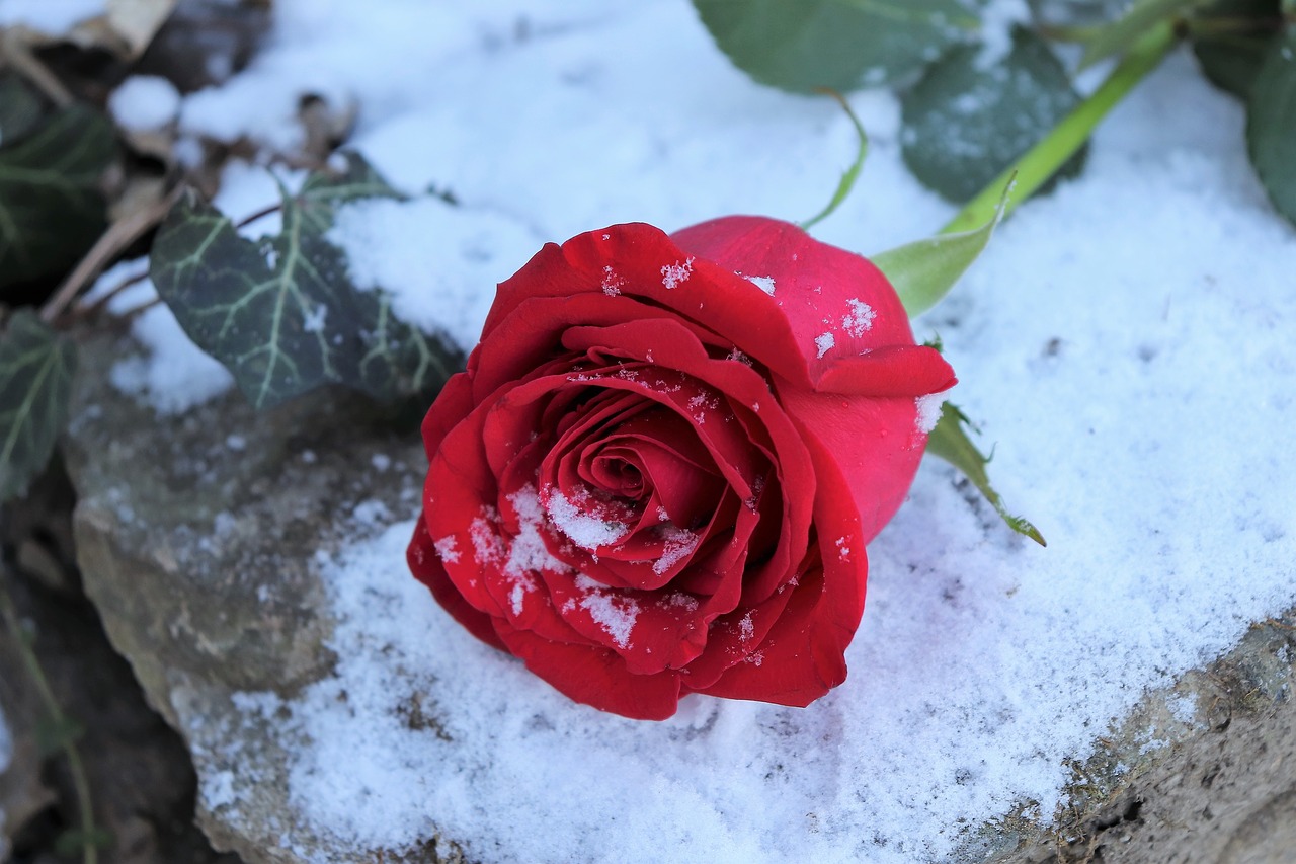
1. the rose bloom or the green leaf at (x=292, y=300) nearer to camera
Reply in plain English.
For the rose bloom versus the green leaf at (x=292, y=300), closer to the camera is the rose bloom.
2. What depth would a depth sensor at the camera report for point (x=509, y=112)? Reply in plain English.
Along the camera's viewing axis, point (x=509, y=112) is 32.7 centimetres out.
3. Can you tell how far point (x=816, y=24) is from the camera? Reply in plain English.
Along the camera's viewing axis, point (x=816, y=24) is 28.9 centimetres out.
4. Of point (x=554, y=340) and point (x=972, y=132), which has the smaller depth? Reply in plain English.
Of point (x=554, y=340) and point (x=972, y=132), nearest the camera position is point (x=554, y=340).
